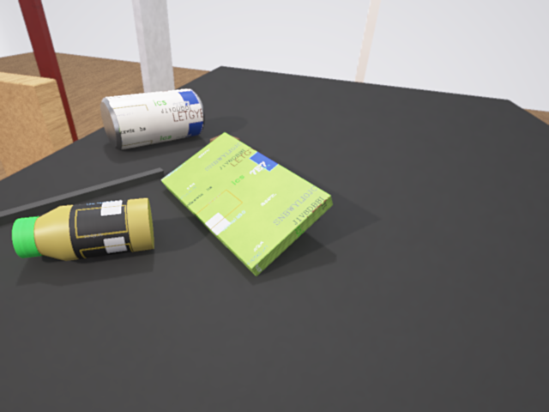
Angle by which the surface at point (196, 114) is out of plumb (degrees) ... 14 degrees
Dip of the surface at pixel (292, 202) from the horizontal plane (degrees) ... 26 degrees
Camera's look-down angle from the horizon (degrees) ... 33 degrees
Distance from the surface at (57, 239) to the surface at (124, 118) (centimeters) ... 21 centimeters
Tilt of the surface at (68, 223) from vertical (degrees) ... 54 degrees
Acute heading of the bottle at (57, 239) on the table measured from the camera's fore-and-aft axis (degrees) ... 69 degrees
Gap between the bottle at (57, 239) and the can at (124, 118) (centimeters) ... 16 centimeters
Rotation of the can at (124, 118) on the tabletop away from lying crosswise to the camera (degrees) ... 39 degrees
